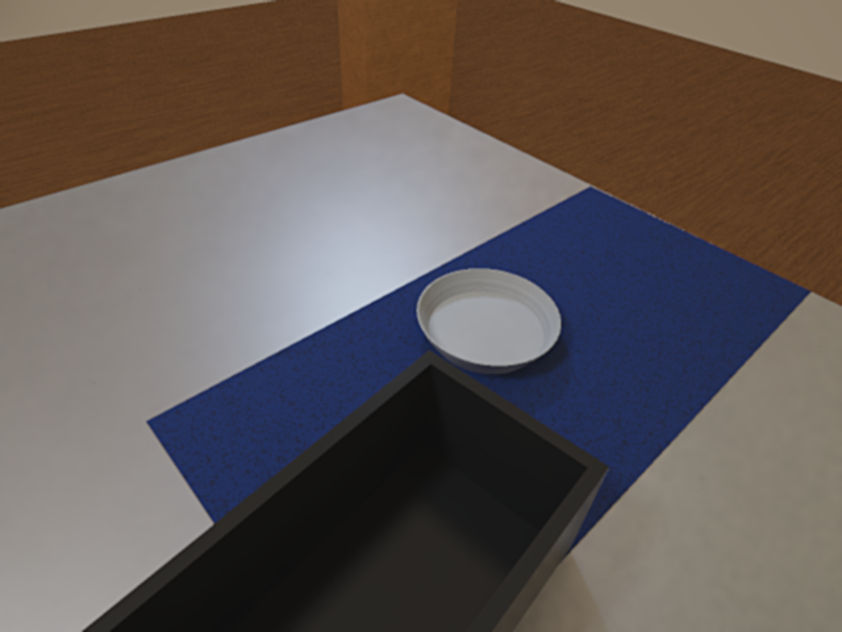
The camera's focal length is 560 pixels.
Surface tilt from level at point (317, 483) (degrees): 90
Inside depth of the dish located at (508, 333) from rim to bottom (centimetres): 1.8
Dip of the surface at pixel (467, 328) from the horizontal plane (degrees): 0
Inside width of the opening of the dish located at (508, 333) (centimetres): 10.9
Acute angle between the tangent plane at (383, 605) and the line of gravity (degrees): 90
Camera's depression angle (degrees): 42
